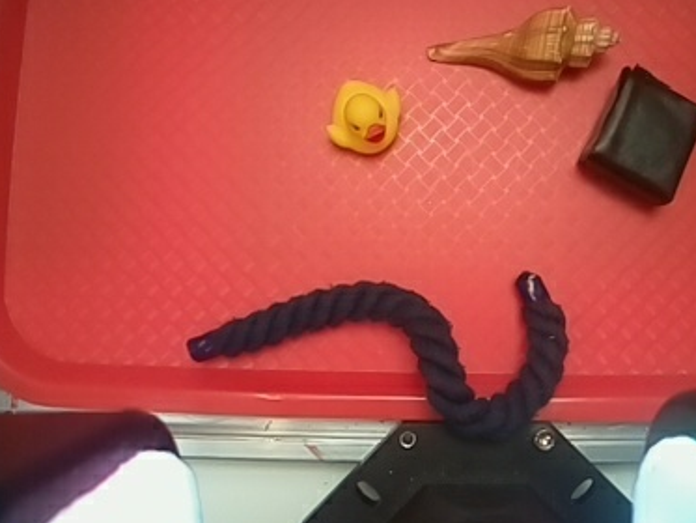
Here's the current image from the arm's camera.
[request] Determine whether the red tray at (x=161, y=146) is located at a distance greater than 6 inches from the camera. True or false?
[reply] True
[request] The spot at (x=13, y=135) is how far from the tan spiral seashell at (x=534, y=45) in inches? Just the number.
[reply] 10.1
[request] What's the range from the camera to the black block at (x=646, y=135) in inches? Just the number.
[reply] 10.2
